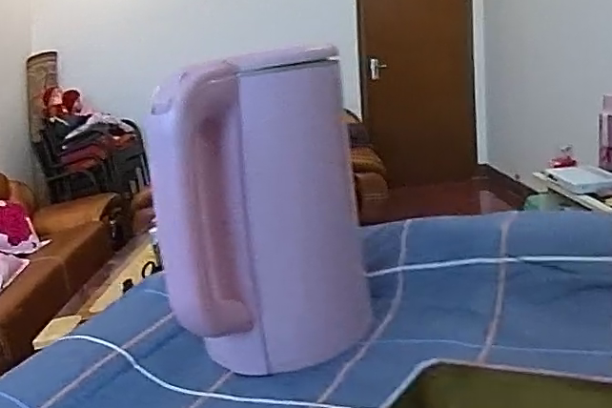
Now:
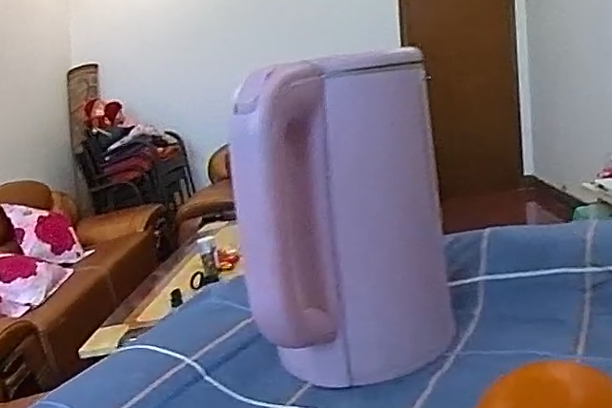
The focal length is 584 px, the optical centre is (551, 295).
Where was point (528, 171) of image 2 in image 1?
[482, 159]
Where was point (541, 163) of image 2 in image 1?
[495, 152]
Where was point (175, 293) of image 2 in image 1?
[127, 282]
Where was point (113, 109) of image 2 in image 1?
[71, 97]
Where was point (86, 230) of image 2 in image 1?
[42, 219]
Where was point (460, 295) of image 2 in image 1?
[379, 286]
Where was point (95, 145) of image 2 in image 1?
[53, 134]
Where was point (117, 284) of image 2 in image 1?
[72, 274]
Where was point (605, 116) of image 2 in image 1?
[559, 106]
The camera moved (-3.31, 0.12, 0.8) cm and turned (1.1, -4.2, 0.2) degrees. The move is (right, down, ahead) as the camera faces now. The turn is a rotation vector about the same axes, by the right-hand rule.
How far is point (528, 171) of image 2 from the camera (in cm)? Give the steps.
Match in image 1: (482, 159)
Lens distortion: small
Corrected for the turn = (482, 159) rotated by (-1.1, 4.2, -0.2) degrees = (525, 172)
Parallax in x = 525 - 528 = -3 px, too small to triangulate
Depth ≈ 454.8 cm
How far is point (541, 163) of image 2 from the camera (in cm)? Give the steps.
Match in image 1: (495, 152)
Lens distortion: small
Corrected for the turn = (495, 152) rotated by (-1.1, 4.2, -0.2) degrees = (538, 165)
Parallax in x = 538 - 541 = -3 px, too small to triangulate
Depth ≈ 427.0 cm
